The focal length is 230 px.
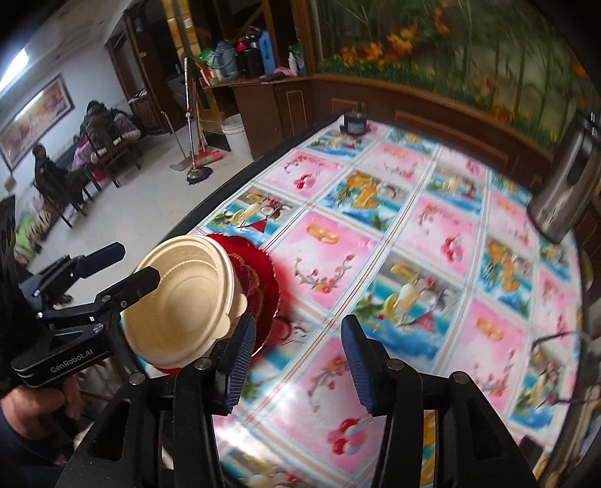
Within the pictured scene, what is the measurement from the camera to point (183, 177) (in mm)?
1906

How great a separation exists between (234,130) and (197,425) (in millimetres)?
2032

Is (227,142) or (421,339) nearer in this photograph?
(421,339)

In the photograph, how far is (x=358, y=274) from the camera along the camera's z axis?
300 mm

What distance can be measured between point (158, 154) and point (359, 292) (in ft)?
10.612

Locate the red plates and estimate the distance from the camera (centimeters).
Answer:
[259, 285], 27.6 centimeters

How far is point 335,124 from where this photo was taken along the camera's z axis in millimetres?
566

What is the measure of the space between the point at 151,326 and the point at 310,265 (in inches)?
8.85

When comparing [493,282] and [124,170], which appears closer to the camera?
[493,282]

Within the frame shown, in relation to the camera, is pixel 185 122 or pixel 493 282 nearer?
pixel 493 282

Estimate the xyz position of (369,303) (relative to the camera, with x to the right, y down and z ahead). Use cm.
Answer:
(9.0, 5.5, 27.6)

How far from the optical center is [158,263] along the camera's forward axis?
246mm

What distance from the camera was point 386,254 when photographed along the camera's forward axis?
1.018 feet

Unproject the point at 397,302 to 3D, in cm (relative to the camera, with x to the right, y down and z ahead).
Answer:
(12.8, 5.5, 27.1)

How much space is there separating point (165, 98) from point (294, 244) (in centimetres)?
376.5

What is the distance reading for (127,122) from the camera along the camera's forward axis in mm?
2133

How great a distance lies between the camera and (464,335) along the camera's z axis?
227 millimetres

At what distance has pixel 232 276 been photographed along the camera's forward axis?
8.15 inches
